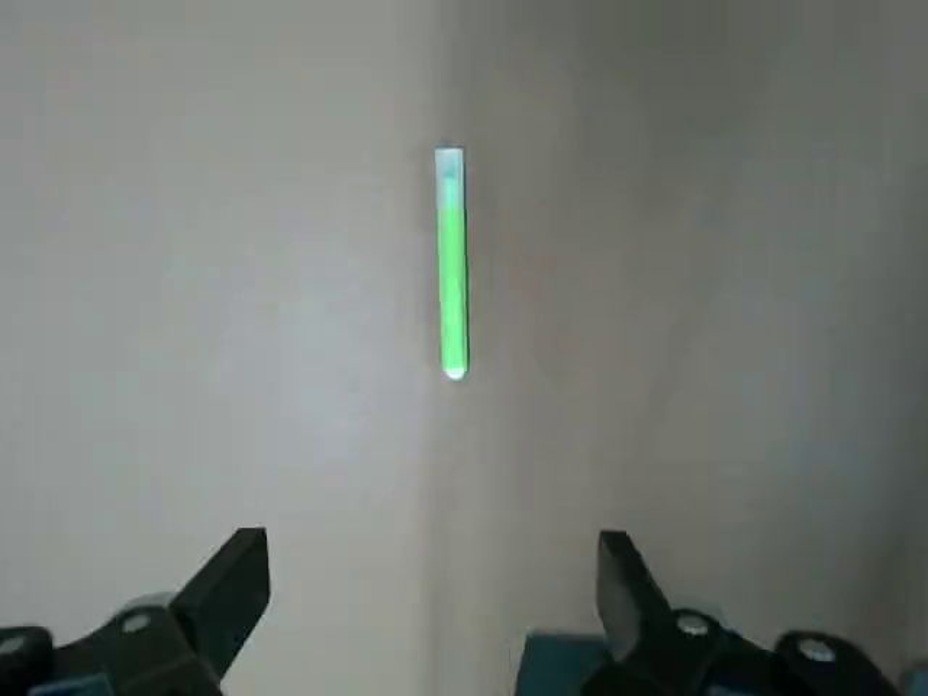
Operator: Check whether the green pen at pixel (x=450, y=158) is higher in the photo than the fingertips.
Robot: yes
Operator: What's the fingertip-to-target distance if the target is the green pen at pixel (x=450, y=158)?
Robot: 22.7 cm
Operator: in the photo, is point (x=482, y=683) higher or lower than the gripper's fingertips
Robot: lower
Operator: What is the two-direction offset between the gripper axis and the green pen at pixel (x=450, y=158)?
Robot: left 0.4 cm and up 14.0 cm
